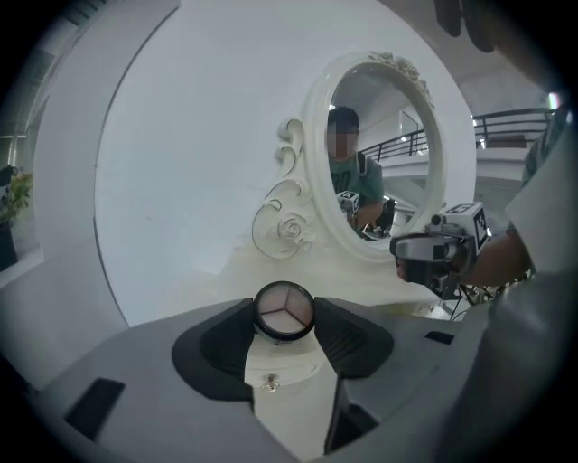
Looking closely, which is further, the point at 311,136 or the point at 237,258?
the point at 237,258

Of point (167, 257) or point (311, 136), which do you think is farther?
point (167, 257)

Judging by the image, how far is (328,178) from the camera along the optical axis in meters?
0.267

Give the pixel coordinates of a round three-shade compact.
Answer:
(284,310)

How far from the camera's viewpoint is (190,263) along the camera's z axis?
1.016 feet

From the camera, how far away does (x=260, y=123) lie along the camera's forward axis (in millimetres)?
238

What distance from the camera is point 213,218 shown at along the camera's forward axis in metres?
0.286

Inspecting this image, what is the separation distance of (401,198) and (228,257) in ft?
1.716

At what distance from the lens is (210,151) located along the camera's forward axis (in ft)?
0.808

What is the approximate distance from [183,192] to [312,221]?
30.4 cm

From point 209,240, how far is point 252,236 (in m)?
0.108

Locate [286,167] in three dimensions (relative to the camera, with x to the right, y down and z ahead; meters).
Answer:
(-0.003, -0.132, 0.266)

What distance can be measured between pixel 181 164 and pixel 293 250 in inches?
13.06

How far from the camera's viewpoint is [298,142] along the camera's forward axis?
24.9 centimetres

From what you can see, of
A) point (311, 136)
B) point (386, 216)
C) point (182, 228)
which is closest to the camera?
point (311, 136)

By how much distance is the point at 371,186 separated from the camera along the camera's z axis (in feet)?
1.066

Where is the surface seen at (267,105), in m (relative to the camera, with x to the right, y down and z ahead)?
(-0.044, -0.270, 0.228)

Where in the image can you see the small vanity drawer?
(280, 365)

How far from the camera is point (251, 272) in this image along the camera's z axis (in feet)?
1.040
